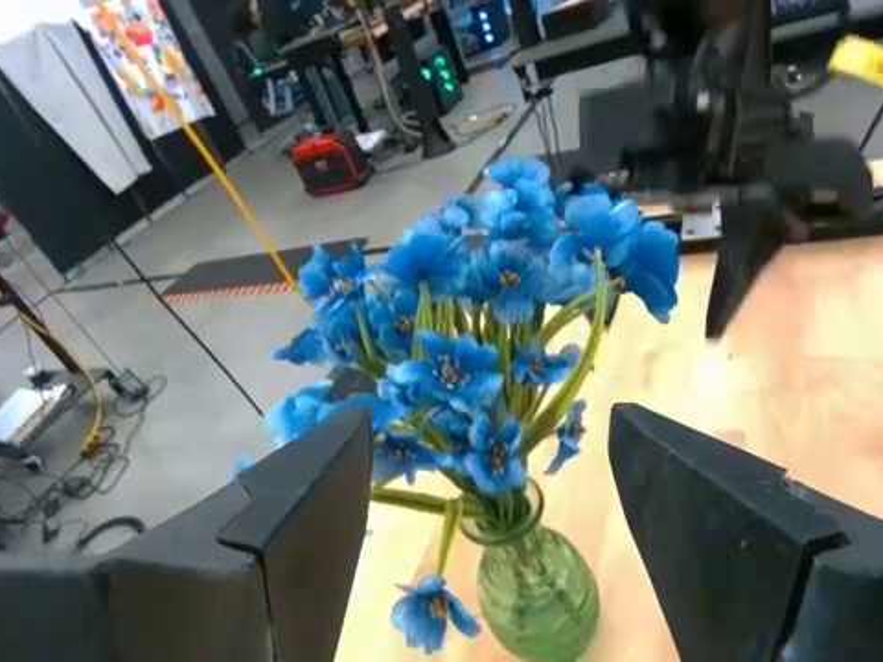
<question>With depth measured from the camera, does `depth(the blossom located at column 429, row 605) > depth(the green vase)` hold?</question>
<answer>No.</answer>
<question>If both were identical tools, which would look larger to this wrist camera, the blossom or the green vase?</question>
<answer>The blossom.</answer>
